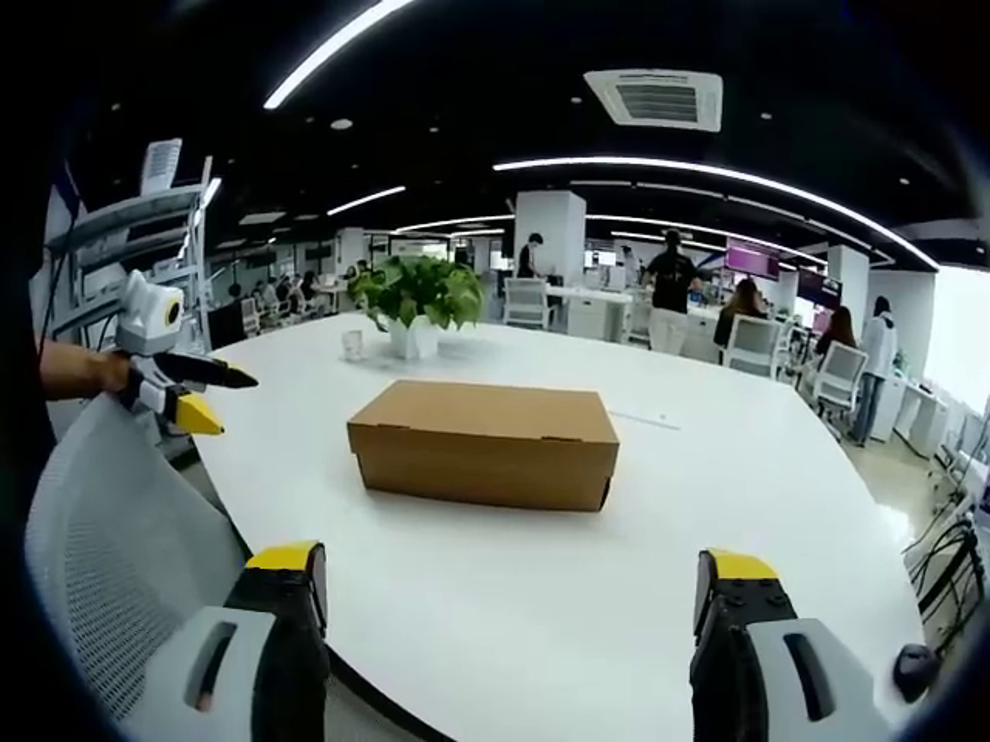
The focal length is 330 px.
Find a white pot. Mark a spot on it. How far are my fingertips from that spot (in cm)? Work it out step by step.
Where the fingertips would meet: pixel (536, 530), depth ~ 12.8 cm
White pot: pixel (413, 343), depth ~ 86.9 cm
Ahead = object depth - fingertip depth = 86.9 - 12.8 = 74.1 cm
Right of the fingertips ~ -27.3 cm
Down from the fingertips ~ -20.3 cm
Total distance = sqrt(ahead**2 + right**2 + down**2) = sqrt(74.1**2 + (-27.3)**2 + (-20.3)**2) = 81.5 cm
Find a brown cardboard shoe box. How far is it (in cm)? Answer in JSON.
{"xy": [514, 447], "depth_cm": 32.7}
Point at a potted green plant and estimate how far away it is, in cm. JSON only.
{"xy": [410, 297], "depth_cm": 76.7}
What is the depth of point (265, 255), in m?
4.659
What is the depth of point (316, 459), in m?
0.423
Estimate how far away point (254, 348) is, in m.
1.094
